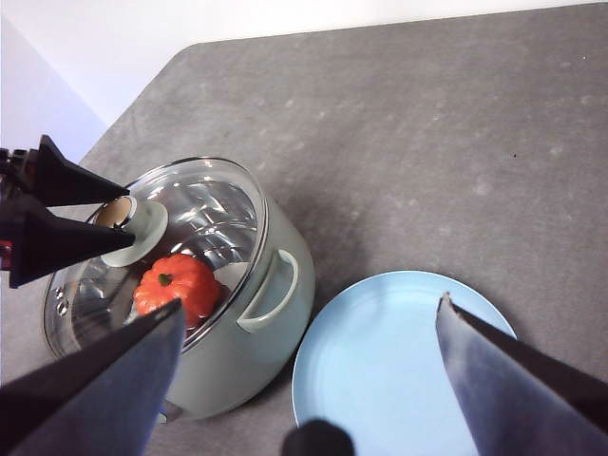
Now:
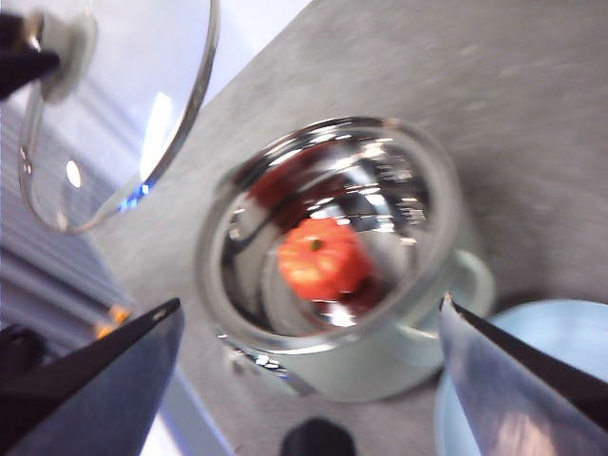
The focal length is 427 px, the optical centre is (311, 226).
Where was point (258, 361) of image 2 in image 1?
hidden
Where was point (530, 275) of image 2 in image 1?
[353, 267]
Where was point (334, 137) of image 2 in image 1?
[170, 184]
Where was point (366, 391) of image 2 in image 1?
[228, 395]
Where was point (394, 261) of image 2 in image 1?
hidden
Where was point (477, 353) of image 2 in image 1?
on the gripper
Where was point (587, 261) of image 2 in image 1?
[390, 246]
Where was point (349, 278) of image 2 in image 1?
[201, 303]
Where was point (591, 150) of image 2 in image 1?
[382, 164]
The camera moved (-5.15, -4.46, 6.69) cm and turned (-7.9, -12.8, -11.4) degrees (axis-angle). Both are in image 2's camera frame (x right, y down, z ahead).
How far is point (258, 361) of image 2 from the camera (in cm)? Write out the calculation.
Same point in image 1: hidden, so can't triangulate
Estimated depth ≈ 32.4 cm
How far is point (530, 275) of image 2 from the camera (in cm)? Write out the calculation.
Same point in image 1: (353, 267)
Lens distortion: small
With the camera's turn undone = (353, 267) rotated by (7.9, 12.8, 11.4) degrees = (449, 226)
Parallax in x = 449 − 530 = -81 px
Pixels from centre = 449 − 311 = 138 px
Depth = (focal length × move right − pixels from centre × move ahead) ÷ parallax = (427 × (-5.15) − 138 × 6.69) ÷ (-81) = (-2199.05 − 923.22) ÷ (-81) = -3122.27 ÷ (-81) = 38.5 cm
